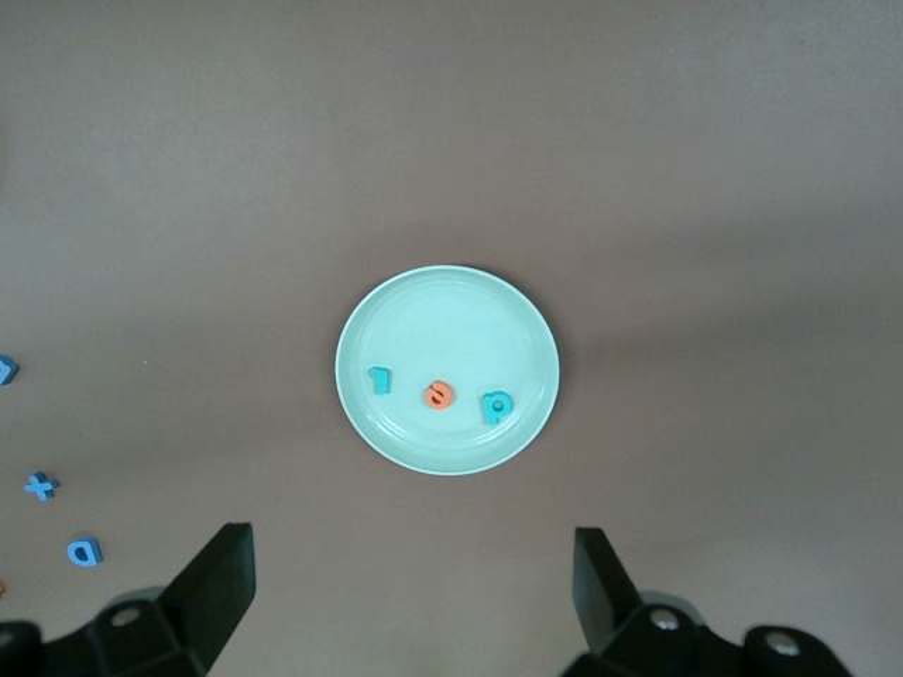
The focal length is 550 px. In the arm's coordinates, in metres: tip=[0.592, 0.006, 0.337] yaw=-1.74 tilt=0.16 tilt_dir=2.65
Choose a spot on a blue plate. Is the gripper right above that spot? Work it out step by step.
Blue plate: at (446, 356)
Spot straight below the gripper: (457, 307)
Offset right in the picture ≈ -0.011 m
Offset up in the picture ≈ -0.045 m
Picture right, in the arm's axes = (cos(yaw), sin(yaw)) = (cos(-1.74), sin(-1.74)) = (-0.168, -0.986)
Picture up, in the arm's axes = (-sin(yaw), cos(yaw)) = (0.986, -0.168)
Move = offset right * picture right + offset up * picture up = -0.011 * (-0.168, -0.986) + (-0.045) * (0.986, -0.168) = (-0.043, 0.018) m
Goal = tip + move = (0.592, 0.006) + (-0.043, 0.018) = (0.549, 0.024) m
Distance to move = sqrt((-0.043)^2 + 0.018^2) = 0.047 m
Lined up (within 0.02 m)? 0.047 >= 0.02, so no
